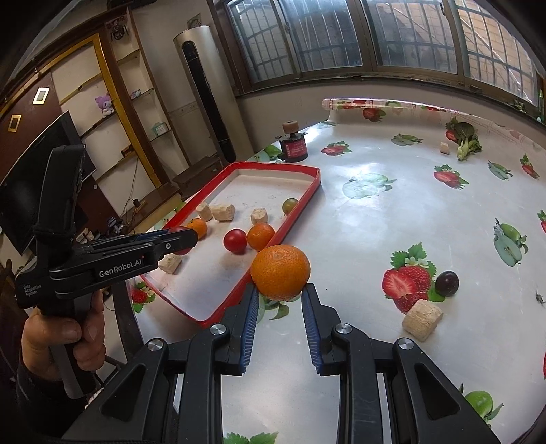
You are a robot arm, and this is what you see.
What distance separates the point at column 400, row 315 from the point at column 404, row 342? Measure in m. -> 0.136 metres
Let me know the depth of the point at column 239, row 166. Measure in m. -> 0.438 metres
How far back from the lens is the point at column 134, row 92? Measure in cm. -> 124.4 centimetres
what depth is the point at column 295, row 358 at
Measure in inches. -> 6.7 inches
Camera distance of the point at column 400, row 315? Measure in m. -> 0.170 metres
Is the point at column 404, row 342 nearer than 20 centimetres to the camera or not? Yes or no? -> yes
